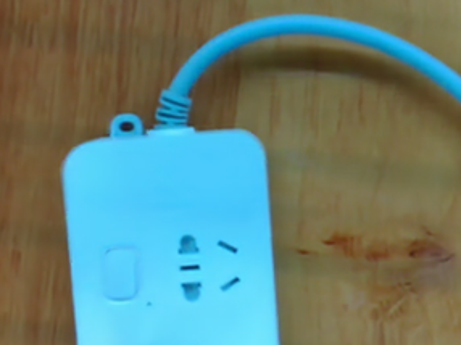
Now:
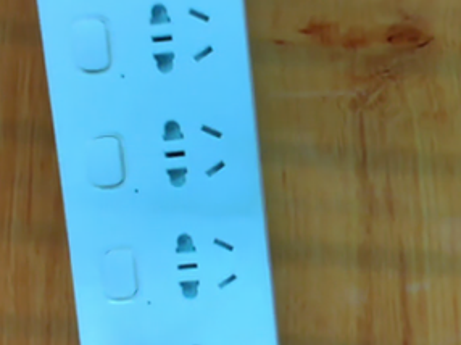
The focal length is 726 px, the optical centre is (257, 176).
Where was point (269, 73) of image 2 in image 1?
[292, 282]
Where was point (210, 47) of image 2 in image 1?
[237, 277]
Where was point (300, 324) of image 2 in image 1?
out of view
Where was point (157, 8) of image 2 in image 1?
[186, 239]
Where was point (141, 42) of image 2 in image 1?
[169, 270]
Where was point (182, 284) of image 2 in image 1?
out of view
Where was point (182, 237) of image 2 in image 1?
out of view
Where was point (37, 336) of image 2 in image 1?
out of view
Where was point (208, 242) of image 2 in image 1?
out of view
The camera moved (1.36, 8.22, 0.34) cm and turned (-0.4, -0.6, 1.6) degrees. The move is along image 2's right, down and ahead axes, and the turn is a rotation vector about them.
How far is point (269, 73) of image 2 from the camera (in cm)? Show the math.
Match in image 1: (292, 282)
Lens distortion: small
Without the rotation = (292, 282) rotated by (0.4, 0.6, -1.6) degrees = (302, 276)
Parallax in y = 276 - 73 = 203 px
Pixels from centre = 276 - 176 = 100 px
Depth = (focal length * move down - pixels from centre * move ahead) / parallax = (726 * 8.22 - 100 * 0.34) / 203 = (5967.72 - 34) / 203 = 5933.72 / 203 = 29.2 cm
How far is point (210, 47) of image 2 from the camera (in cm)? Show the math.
Match in image 1: (237, 277)
Lens distortion: small
Without the rotation = (237, 277) rotated by (0.4, 0.6, -1.6) degrees = (247, 272)
Parallax in y = 272 - 47 = 225 px
Pixels from centre = 272 - 176 = 96 px
Depth = (focal length * move down - pixels from centre * move ahead) / parallax = (726 * 8.22 - 96 * 0.34) / 225 = (5967.72 - 32.64) / 225 = 5935.08 / 225 = 26.4 cm
